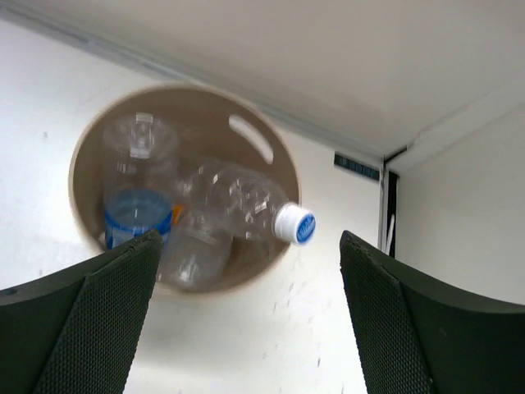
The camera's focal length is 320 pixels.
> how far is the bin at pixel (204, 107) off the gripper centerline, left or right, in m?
Close to 0.049 meters to the left.
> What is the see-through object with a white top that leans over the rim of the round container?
It is a clear plastic bottle.
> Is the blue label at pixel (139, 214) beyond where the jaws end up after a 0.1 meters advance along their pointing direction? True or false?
false
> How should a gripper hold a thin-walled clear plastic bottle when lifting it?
Grip it gently around its body so that the thin plastic isn't crushed.
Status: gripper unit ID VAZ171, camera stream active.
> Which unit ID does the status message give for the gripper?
The gripper's unit ID is VAZ171.
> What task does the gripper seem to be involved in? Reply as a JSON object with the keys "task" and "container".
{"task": "moving plastic bottles into or out of a container", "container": "round bin"}
